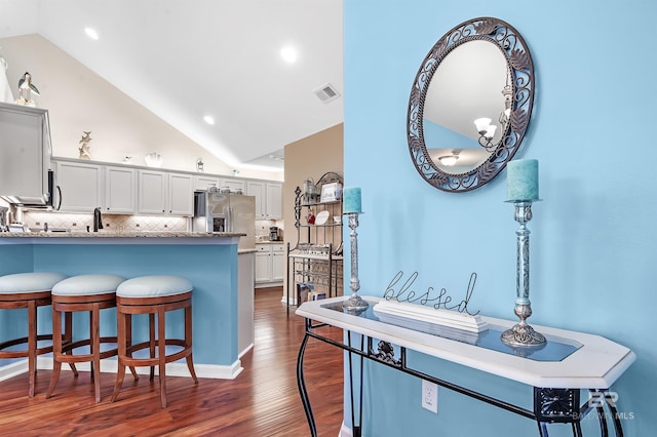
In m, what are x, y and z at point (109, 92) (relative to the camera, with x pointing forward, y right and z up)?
(6.15, -3.85, 2.21)

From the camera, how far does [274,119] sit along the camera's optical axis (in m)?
5.20

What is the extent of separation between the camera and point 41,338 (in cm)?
262

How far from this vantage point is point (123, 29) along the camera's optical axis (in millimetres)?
4500

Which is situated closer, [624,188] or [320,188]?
[624,188]

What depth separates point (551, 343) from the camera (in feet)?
3.26

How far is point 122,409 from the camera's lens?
2133 millimetres

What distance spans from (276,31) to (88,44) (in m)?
3.55

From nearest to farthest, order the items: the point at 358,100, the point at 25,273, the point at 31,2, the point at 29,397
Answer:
the point at 358,100
the point at 29,397
the point at 25,273
the point at 31,2

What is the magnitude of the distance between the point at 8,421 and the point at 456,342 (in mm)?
2537

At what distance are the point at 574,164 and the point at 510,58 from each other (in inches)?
16.9

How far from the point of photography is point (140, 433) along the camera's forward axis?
188cm

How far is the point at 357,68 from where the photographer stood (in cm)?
190

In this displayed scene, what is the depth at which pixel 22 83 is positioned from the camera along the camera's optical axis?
351cm

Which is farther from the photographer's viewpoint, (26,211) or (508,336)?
(26,211)

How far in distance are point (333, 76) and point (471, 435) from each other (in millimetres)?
3529

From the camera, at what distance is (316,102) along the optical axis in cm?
443

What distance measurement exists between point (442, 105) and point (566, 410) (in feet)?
3.69

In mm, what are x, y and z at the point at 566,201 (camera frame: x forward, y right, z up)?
(1127, 765, 55)

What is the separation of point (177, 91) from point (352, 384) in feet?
17.3

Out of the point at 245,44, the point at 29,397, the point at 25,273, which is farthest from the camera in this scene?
the point at 245,44

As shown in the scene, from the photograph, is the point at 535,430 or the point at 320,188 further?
the point at 320,188

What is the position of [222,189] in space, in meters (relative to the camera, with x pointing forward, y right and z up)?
(6.72, -2.04, 0.56)
